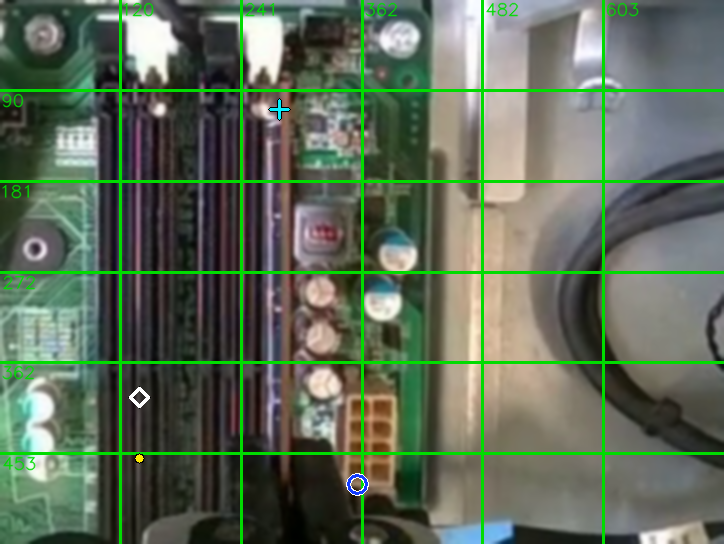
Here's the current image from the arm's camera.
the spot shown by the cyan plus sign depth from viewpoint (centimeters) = 17.9
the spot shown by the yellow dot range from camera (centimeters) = 18.6
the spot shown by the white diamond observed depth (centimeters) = 18.5
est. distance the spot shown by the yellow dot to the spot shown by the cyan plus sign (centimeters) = 7.5
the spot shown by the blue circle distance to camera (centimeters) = 18.7
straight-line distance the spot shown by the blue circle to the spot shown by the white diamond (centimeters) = 4.6
